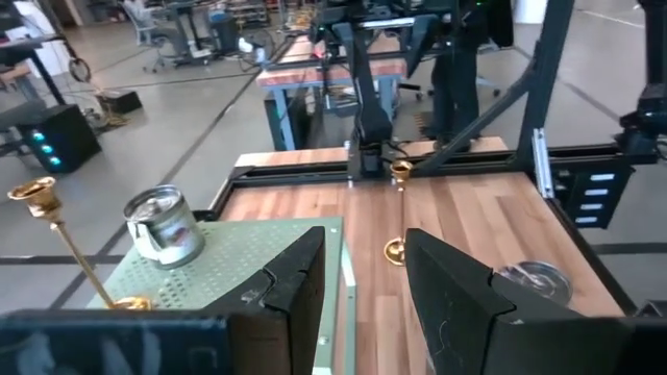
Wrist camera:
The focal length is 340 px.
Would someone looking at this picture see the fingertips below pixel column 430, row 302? No.
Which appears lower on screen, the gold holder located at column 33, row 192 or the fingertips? The fingertips.
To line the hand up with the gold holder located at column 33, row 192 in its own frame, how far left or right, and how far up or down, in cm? Left 27.3 centimetres and down 4.5 centimetres.
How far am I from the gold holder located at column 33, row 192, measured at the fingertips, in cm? About 32.7 centimetres.
